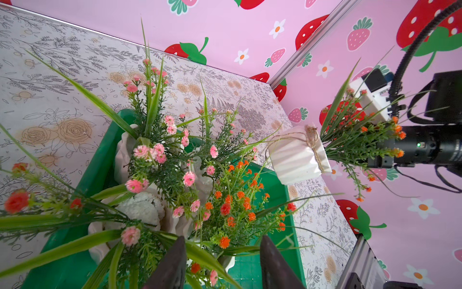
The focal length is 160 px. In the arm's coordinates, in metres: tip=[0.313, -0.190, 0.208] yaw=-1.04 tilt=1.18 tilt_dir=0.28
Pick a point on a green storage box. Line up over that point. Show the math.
Green storage box: pixel (66, 273)
Going straight down, the gripper lands at: (197, 250)
Offset right in the picture ~ -0.093 m
Offset up in the picture ~ -0.012 m
Picture right, in the arm's axes = (cos(yaw), sin(yaw)) = (cos(-1.04), sin(-1.04)) = (0.506, -0.862)
Picture up, in the arm's axes = (-sin(yaw), cos(yaw)) = (0.862, 0.506)
Move = offset right * picture right + offset up * picture up = -0.093 * (0.506, -0.862) + (-0.012) * (0.862, 0.506) = (-0.057, 0.074) m
Target = tip + move = (0.313, -0.190) + (-0.057, 0.074) = (0.256, -0.116) m
Length of the move = sqrt((-0.057)**2 + 0.074**2) = 0.093 m
Lined up before moving (within 0.02 m)? 0.093 >= 0.02, so no
